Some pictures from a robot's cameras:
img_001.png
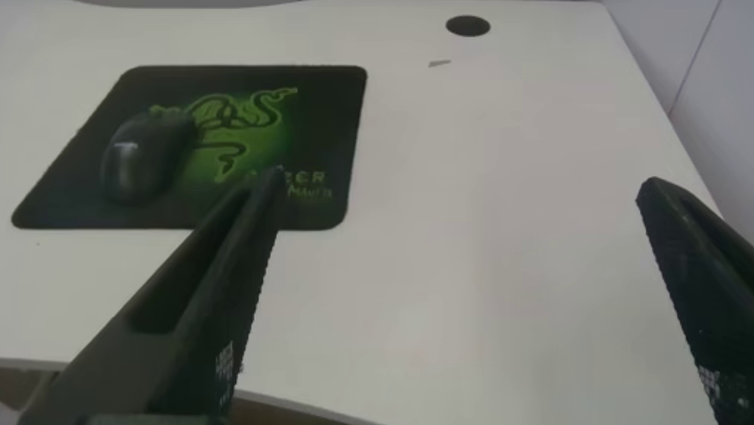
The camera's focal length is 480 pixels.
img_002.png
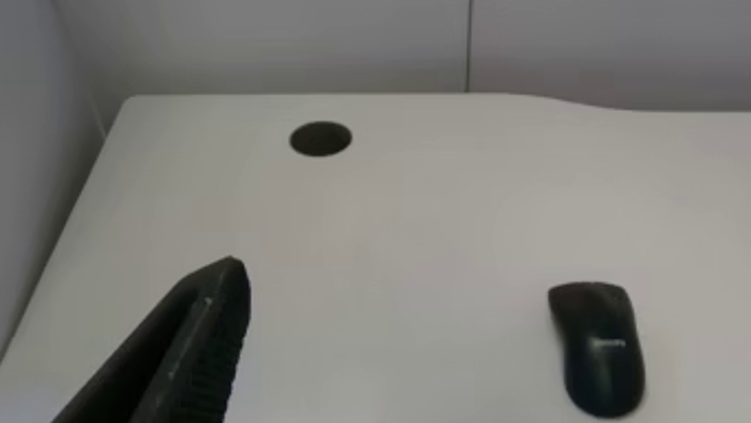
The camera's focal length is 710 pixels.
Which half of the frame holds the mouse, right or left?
Right.
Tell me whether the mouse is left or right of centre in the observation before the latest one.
Left.
